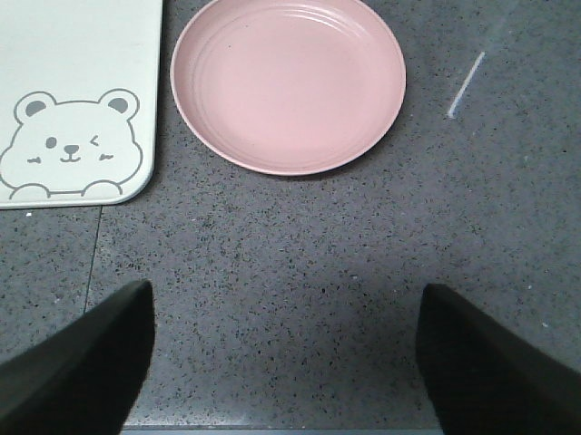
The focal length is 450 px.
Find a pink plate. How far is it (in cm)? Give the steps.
Position in the image: (289, 86)
Edge pixels: (172, 87), (404, 87)
Size in the image = 404 - 172 = 232 px
True size: about 19.4 cm
Depth = focal length * true size / size in the image = 450 * 19.4 / 232 = 37.6 cm
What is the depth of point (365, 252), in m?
0.35
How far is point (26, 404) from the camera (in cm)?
6.4
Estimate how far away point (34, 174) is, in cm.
36.8
